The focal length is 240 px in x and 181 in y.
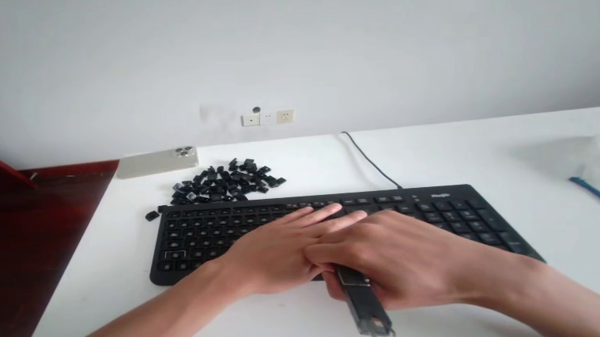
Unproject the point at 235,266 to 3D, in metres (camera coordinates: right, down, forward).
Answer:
(-0.061, 0.129, 0.225)

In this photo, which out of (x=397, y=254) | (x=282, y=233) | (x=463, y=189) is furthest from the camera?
(x=463, y=189)

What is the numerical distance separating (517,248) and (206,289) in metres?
0.334

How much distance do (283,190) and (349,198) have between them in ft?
0.312

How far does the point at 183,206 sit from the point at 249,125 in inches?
41.49

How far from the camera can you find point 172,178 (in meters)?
0.396

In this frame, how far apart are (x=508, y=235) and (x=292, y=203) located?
23.5 cm

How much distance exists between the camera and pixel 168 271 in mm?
253

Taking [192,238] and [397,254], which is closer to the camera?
[397,254]

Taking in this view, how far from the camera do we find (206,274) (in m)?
0.215

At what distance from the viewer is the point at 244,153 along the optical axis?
18.42 inches

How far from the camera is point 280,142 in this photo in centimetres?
50.3

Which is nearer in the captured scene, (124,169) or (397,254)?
(397,254)

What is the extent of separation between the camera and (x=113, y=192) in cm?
36.4

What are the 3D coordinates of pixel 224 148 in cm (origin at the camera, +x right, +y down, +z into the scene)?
(-14.9, -5.4, 47.9)

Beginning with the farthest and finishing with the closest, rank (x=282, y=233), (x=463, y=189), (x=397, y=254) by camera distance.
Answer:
(x=463, y=189), (x=282, y=233), (x=397, y=254)

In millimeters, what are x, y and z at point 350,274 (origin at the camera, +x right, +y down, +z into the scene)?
(41, 117, 213)

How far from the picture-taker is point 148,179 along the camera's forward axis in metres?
0.393

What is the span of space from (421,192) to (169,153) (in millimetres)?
429

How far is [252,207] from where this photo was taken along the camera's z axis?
0.340m

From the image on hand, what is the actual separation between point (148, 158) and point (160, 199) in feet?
0.466

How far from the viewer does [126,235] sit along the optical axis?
294 mm
